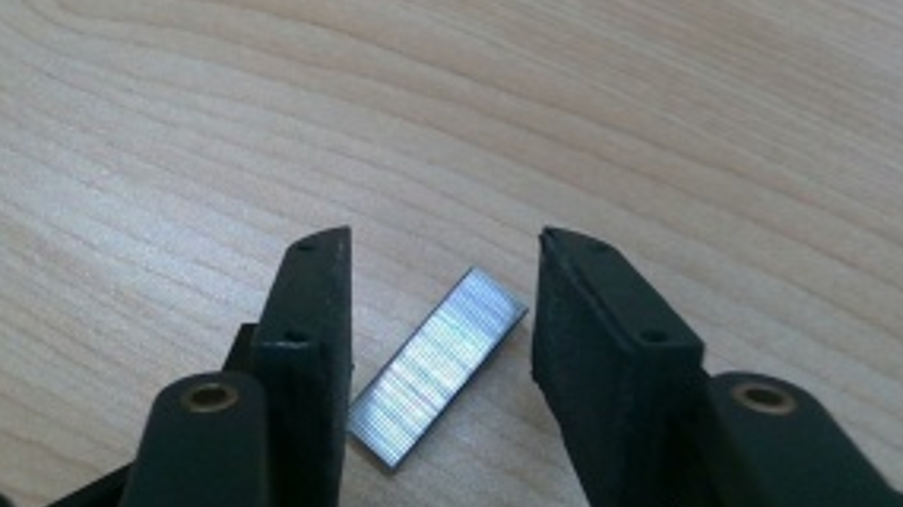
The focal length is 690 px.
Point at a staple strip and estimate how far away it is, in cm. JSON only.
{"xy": [438, 365], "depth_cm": 11.5}
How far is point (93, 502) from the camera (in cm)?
6.2
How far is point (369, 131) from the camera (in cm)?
14.3
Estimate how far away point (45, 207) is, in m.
0.139
